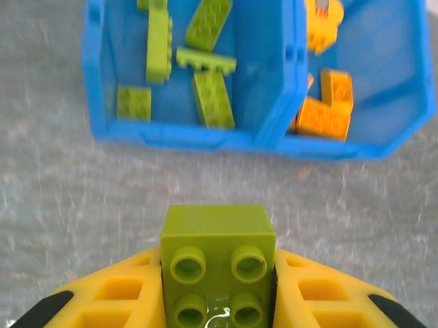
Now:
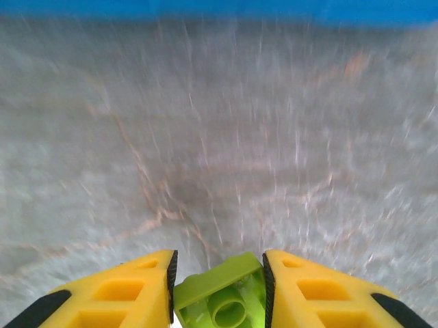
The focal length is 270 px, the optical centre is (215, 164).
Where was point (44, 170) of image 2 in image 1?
[143, 221]
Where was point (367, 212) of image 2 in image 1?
[306, 252]
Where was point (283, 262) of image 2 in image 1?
on the gripper
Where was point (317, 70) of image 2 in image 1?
[283, 175]
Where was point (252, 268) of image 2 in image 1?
moved
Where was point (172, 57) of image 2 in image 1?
[213, 165]
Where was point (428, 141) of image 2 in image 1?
[338, 215]
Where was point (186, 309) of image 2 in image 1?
moved
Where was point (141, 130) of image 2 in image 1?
[194, 202]
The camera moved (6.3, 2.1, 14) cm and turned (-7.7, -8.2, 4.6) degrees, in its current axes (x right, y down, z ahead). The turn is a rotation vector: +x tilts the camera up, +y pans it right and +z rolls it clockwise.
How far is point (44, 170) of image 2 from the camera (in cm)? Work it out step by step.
Match in image 1: (143, 221)
Lens distortion: small
Corrected for the turn = (143, 221) rotated by (7.7, 8.2, -4.6) degrees = (187, 187)
Disparity in x = 187 - 44 = 143 px
Pixels from centre = 187 - 215 = -28 px
Depth = (focal length × move right - pixels from centre × move ahead) / disparity = (270 × 6.3 - (-28) × 14) / 143 = (1701 - (-392)) / 143 = 2093 / 143 = 14.6 cm
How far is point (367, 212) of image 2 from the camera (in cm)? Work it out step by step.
Match in image 1: (306, 252)
Lens distortion: small
Corrected for the turn = (306, 252) rotated by (7.7, 8.2, -4.6) degrees = (353, 208)
Disparity in x = 353 - 367 = -14 px
Pixels from centre = 353 - 215 = 138 px
Depth = (focal length × move right - pixels from centre × move ahead) / disparity = (270 × 6.3 - 138 × 14) / (-14) = (1701 - 1932) / (-14) = -231 / (-14) = 16.5 cm
